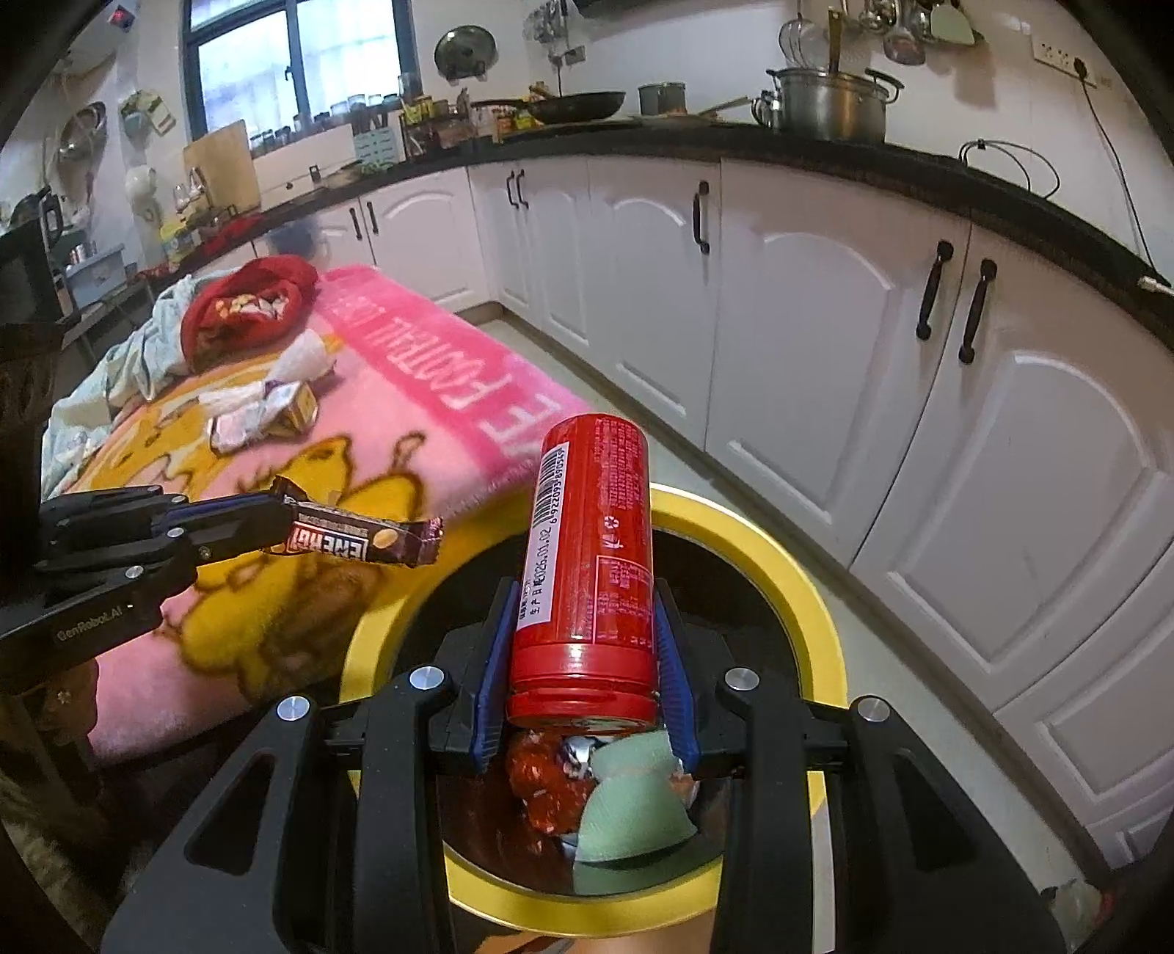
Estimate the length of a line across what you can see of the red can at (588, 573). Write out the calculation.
Actual size: about 3.1 cm
Edges: (522, 573), (651, 573)
Size in pixels = 651 - 522 = 129 px
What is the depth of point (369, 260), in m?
1.355
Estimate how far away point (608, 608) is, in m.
0.096
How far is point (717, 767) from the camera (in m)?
0.063
